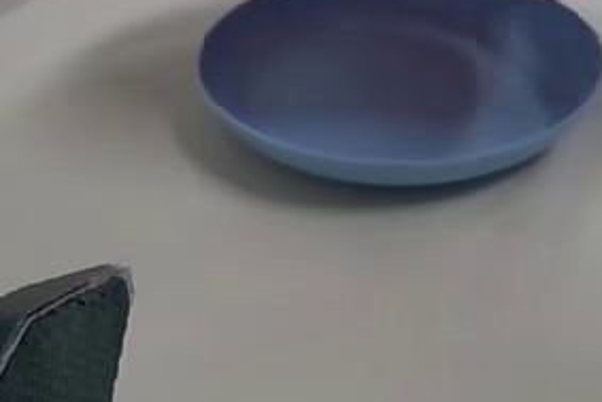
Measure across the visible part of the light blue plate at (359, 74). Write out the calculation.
Physical span ≈ 17.2 cm
Endpoints: (200, 67), (597, 86)
Apparent span = √((597 - 200)² + (86 - 67)²) = 397 px
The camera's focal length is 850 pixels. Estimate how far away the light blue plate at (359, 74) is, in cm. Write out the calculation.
Depth = focal length × physical span / apparent span = 850 × 17.2 / 397 = 36.8 cm
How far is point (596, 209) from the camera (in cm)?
32.1
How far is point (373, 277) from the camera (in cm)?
29.5
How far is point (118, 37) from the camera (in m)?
0.457
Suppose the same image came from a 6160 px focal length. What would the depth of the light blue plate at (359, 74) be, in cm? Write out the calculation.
Depth = focal length × physical span / apparent span = 6160 × 17.2 / 397 = 266.9 cm
